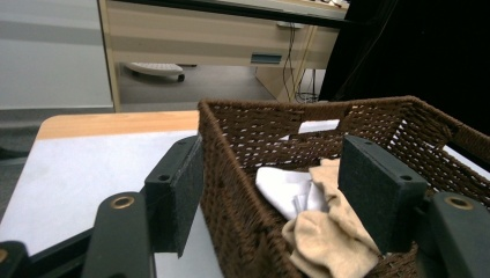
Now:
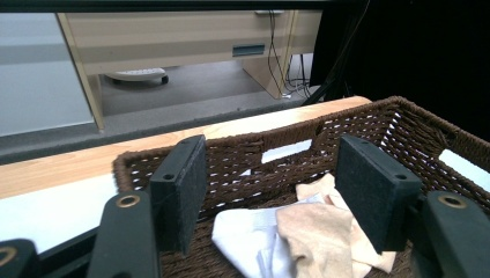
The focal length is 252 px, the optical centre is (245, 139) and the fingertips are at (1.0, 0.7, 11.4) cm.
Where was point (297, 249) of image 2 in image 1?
[331, 190]
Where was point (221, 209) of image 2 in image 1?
[260, 166]
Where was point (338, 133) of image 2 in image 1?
[360, 119]
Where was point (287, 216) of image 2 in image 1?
[319, 172]
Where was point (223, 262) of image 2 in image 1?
[264, 202]
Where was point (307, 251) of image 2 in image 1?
[338, 195]
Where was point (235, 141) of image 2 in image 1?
[284, 107]
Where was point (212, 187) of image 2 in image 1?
[257, 144]
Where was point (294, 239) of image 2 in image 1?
[327, 184]
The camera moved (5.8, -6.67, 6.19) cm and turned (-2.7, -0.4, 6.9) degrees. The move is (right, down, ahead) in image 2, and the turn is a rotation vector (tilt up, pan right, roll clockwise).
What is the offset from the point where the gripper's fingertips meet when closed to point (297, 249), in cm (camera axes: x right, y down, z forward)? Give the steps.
Same point in image 1: (331, 190)
Lens distortion: small
With the camera's turn undone = (331, 190) rotated by (2.7, 0.4, -6.9) degrees = (337, 167)
Disparity in y = 167 − 249 = -82 px
Pixels from centre = 167 − 139 = 28 px
Depth = (focal length × move down − pixels from centre × move ahead) ÷ disparity = (252 × (-6.67) − 28 × 6.19) ÷ (-82) = (-1680.84 − 173.32) ÷ (-82) = -1854.16 ÷ (-82) = 22.6 cm
Right of the camera = (x − centre x) × depth ÷ focal length = (297 − 245) × 22.6 ÷ 252 = 4.7 cm
Down from the camera = (y − centre y) × depth ÷ focal length = (249 − 139) × 22.6 ÷ 252 = 9.9 cm
Offset = (right, down, depth) − fingertips = (4.7, 9.9, 22.6) − (1.0, 0.7, 11.4) = (3.7, 9.2, 11.2) cm
Between the fingers? no
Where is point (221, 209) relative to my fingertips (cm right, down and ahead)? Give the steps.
Same point in image 1: (260, 166)
Lens distortion: small
With the camera's turn undone = (260, 166) rotated by (2.7, 0.4, -6.9) degrees = (264, 152)
Disparity in y = 152 − 209 = -57 px
Pixels from centre = 152 − 139 = 13 px
Depth = (focal length × move down − pixels from centre × move ahead) ÷ disparity = (252 × (-6.67) − 13 × 6.19) ÷ (-57) = (-1680.84 − 80.47) ÷ (-57) = -1761.31 ÷ (-57) = 30.9 cm
Right of the camera = (x − centre x) × depth ÷ focal length = (221 − 245) × 30.9 ÷ 252 = -2.9 cm
Down from the camera = (y − centre y) × depth ÷ focal length = (209 − 139) × 30.9 ÷ 252 = 8.6 cm
Offset = (right, down, depth) − fingertips = (-2.9, 8.6, 30.9) − (1.0, 0.7, 11.4) = (-3.9, 7.9, 19.5) cm
Between the fingers? no
